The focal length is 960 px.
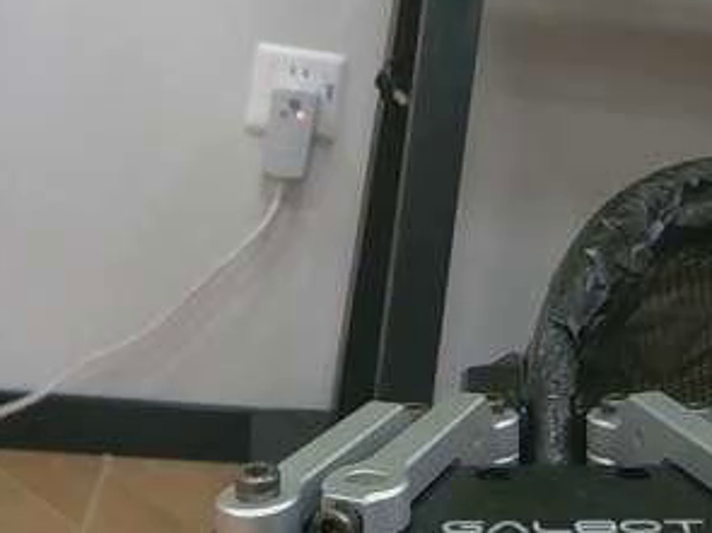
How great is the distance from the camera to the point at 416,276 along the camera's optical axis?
2.178 feet

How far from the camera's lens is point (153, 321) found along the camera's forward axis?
979 mm

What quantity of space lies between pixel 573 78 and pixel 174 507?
565 millimetres

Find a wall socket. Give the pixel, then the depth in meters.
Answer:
(300, 68), 0.902 meters

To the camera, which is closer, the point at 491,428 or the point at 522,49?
the point at 491,428

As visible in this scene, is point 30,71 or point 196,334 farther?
point 196,334

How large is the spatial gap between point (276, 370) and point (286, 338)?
0.116ft

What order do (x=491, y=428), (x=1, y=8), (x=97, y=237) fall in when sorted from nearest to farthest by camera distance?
1. (x=491, y=428)
2. (x=1, y=8)
3. (x=97, y=237)

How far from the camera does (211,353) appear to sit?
994mm

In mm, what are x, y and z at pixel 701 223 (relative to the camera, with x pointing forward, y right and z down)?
(240, 91, -11)

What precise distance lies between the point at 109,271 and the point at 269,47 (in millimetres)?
267

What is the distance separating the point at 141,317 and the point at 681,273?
78.0 cm

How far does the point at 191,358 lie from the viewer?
3.262 feet

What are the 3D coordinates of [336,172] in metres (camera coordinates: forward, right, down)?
(0.944, -0.017, -0.094)

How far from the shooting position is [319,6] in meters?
0.892

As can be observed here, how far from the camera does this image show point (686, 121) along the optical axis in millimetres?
948

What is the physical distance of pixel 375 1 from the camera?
2.931 ft

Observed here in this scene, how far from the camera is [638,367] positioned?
0.871ft
